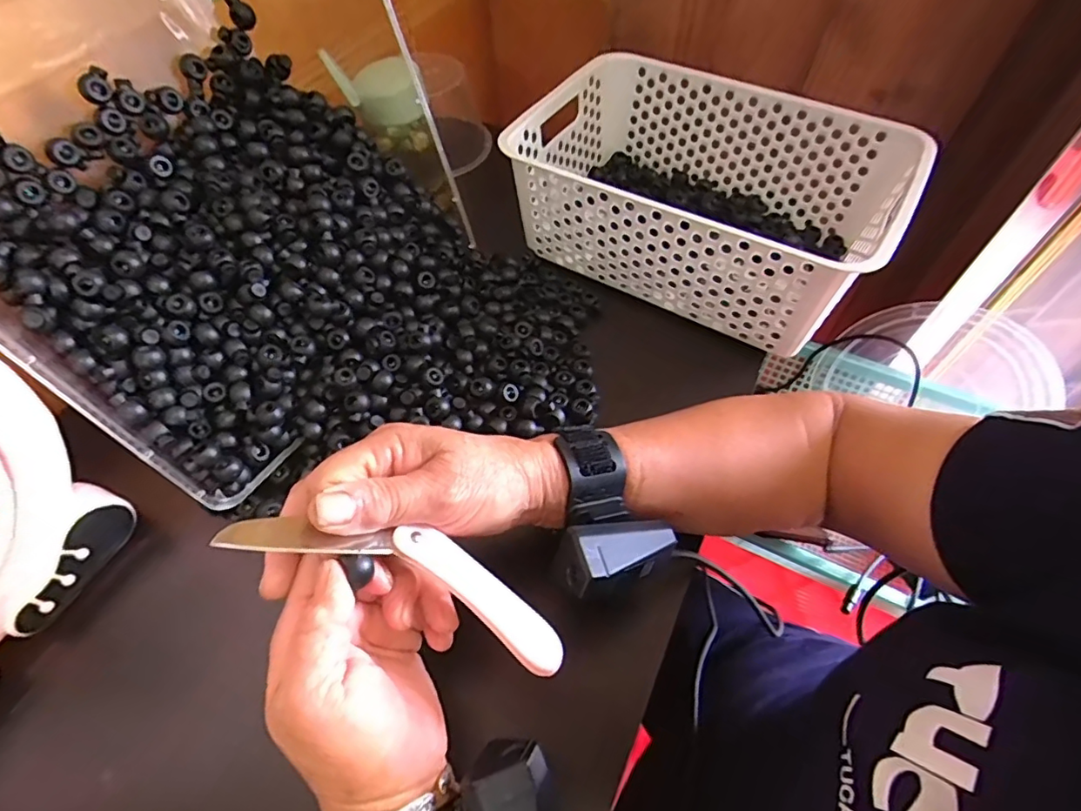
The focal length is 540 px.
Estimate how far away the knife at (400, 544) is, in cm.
24.3
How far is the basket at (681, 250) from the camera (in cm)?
48.1
